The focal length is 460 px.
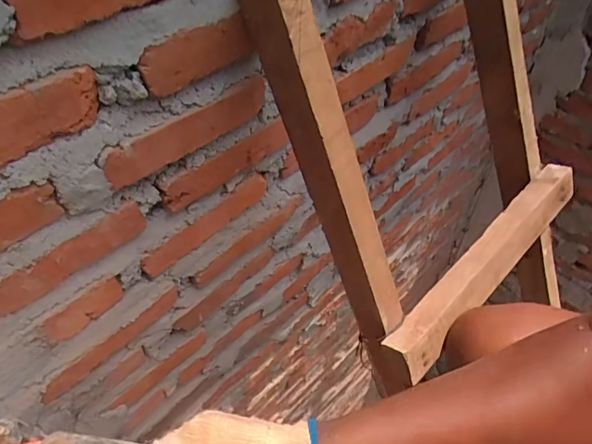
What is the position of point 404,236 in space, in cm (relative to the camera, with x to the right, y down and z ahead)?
(27.5, 3.8, 117.0)

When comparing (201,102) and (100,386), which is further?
(100,386)

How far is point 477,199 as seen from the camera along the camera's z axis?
153.3cm

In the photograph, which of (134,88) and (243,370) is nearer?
(134,88)

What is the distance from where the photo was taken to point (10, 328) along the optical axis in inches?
16.78

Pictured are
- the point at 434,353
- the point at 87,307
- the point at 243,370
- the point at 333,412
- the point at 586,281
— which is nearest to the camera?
the point at 87,307

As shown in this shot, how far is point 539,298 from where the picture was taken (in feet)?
3.61

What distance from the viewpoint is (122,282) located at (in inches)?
19.85

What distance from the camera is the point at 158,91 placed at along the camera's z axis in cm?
39.0

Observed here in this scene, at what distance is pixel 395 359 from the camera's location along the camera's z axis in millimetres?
542

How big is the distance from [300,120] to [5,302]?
310 mm

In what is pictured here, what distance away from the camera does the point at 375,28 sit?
552 mm

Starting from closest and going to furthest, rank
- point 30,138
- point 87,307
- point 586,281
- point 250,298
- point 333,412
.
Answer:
point 30,138 → point 87,307 → point 250,298 → point 586,281 → point 333,412

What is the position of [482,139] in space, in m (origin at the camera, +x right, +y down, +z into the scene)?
(0.481, -0.213, 1.188)

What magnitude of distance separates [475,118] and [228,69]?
2.690 feet

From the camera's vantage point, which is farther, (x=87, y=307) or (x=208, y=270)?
(x=208, y=270)

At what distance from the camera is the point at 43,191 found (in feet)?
1.23

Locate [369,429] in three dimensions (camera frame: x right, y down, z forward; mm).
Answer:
(54, 153, 340)

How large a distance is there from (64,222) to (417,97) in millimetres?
579

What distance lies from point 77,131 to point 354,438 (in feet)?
1.05

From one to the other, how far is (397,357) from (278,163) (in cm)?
28.1

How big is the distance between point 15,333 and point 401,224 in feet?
2.73

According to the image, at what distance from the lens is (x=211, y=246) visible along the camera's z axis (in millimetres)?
582
